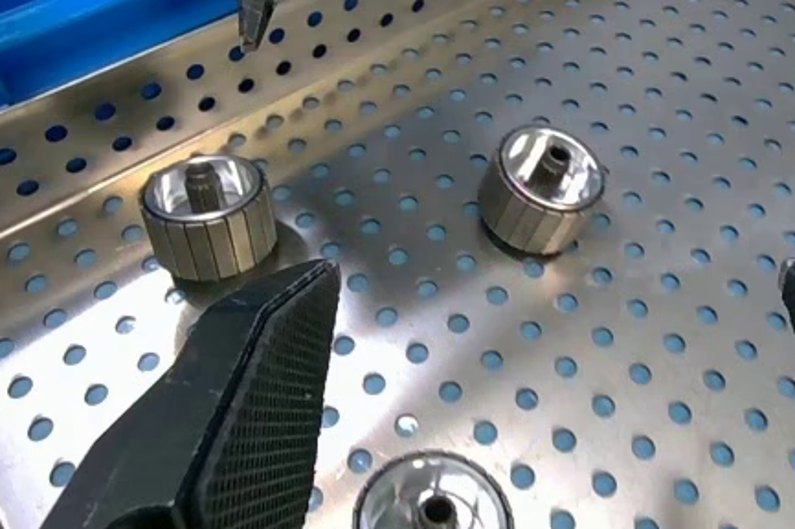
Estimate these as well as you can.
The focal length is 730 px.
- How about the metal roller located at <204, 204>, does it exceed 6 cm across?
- no
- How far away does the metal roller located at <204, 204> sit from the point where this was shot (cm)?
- I'd say 19.5 cm.
